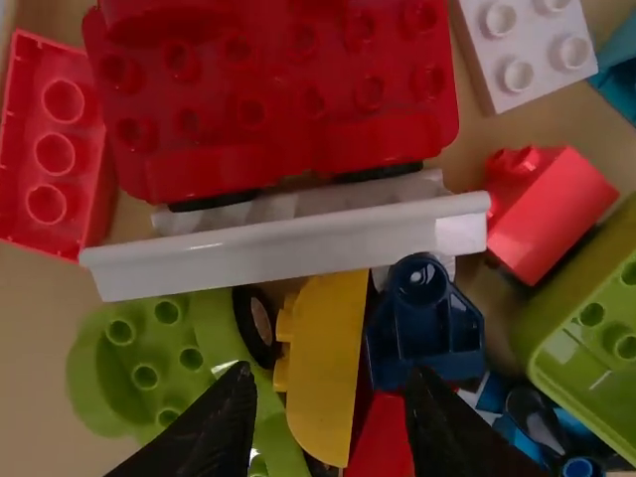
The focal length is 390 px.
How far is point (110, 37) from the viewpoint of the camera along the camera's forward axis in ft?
0.324

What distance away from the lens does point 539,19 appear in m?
0.112

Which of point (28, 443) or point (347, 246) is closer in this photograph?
point (347, 246)

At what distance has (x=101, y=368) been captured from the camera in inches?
4.68

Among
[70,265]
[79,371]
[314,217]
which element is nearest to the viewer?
[314,217]

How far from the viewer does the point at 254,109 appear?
103 mm

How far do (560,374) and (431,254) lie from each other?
2.62 inches

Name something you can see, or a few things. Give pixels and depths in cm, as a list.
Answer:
- yellow brick [328, 367]: 10.9 cm

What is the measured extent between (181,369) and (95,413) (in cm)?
2.8

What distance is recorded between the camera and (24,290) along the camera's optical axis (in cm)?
14.3

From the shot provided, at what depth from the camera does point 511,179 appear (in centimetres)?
10.7

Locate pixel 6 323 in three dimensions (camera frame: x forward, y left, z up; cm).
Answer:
(14.6, 12.1, -3.1)

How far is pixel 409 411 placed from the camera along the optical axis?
0.297ft

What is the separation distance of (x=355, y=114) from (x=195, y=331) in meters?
0.078

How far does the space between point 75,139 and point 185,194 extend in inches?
2.06

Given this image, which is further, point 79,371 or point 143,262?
point 79,371

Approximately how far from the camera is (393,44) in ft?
0.330

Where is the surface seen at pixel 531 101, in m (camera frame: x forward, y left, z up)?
(0.124, -0.066, 0.045)
